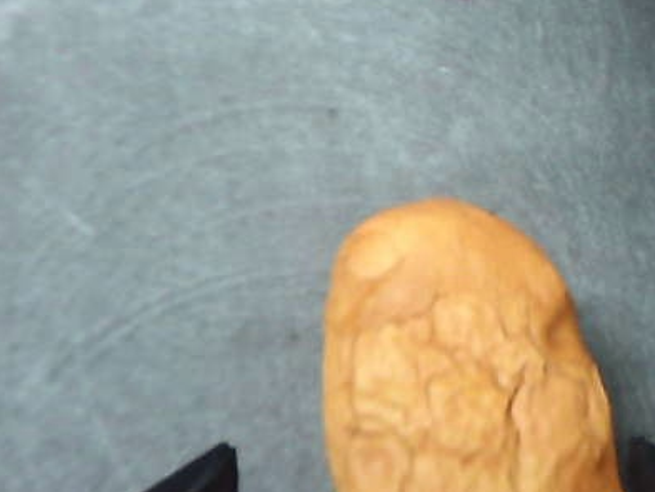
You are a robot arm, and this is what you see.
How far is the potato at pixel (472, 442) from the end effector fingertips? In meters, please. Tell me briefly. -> The potato at pixel (472, 442) sits 0.007 meters from the gripper's fingertips.
